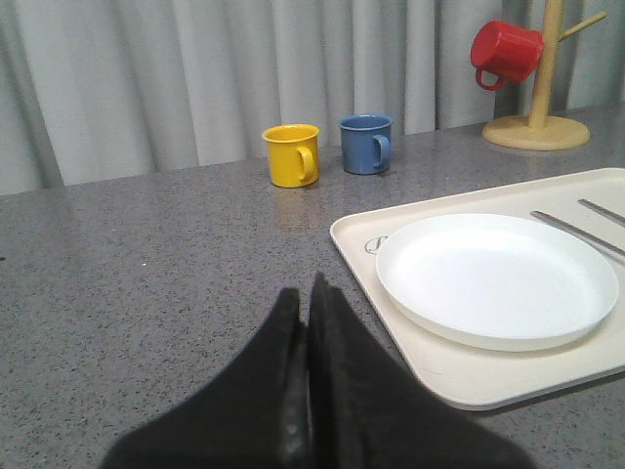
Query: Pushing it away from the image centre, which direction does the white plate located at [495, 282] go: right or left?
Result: right
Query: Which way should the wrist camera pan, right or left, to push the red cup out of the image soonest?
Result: left
